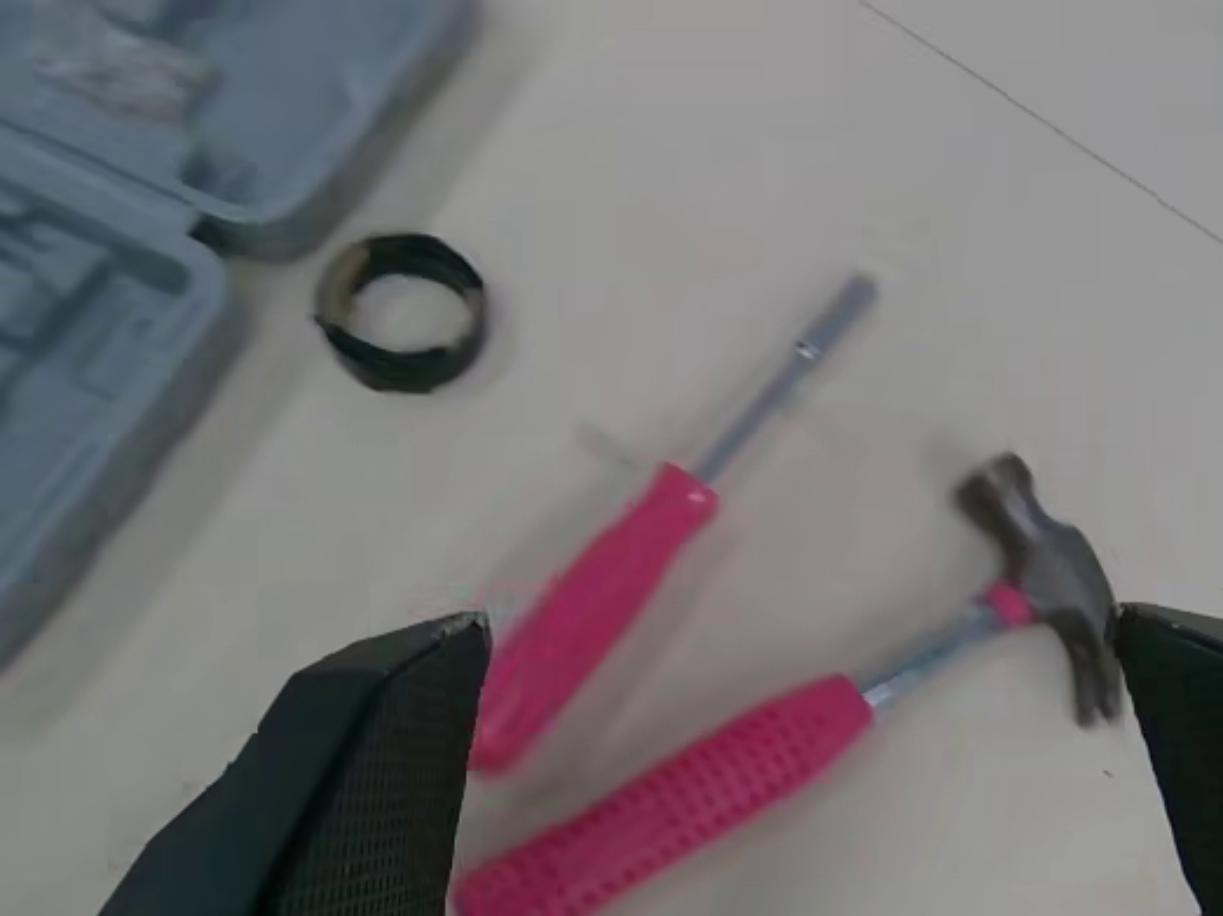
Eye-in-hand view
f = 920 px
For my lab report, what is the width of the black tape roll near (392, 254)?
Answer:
about 4.3 cm
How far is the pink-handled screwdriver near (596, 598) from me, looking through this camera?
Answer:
about 21.5 cm
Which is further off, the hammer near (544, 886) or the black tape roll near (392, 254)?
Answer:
the black tape roll
